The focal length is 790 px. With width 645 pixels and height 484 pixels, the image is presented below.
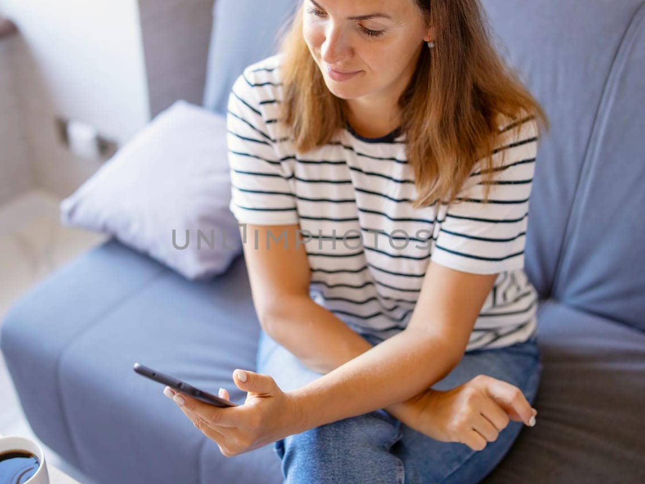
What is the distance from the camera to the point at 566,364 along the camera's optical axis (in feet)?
4.29

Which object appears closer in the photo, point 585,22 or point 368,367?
point 368,367

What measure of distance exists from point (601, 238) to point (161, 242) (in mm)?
766

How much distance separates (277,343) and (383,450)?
245mm

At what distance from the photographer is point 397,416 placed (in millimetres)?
1071

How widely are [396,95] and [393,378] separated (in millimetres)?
377

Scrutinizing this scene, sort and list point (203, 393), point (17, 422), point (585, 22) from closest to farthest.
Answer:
point (203, 393), point (585, 22), point (17, 422)

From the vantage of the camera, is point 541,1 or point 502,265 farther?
point 541,1

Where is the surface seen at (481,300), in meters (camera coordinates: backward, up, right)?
(-1.10, -0.08, 0.22)

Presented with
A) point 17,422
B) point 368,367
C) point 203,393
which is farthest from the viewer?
point 17,422

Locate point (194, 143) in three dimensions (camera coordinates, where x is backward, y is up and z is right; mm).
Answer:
(-1524, 190, -247)

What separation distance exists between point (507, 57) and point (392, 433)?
2.19ft

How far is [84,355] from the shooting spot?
51.7 inches

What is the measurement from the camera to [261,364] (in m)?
1.26

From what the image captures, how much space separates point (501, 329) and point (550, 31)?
1.67ft

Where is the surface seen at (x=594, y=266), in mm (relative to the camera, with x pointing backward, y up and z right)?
(-1366, -41, 462)

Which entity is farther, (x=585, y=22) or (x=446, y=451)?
(x=585, y=22)

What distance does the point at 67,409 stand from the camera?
1364mm

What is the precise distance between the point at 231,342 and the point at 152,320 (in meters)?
0.15

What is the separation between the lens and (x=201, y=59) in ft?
6.58

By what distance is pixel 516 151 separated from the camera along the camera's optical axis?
1.05m

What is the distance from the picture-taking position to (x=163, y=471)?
1.26 meters

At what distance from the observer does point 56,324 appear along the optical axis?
137 cm
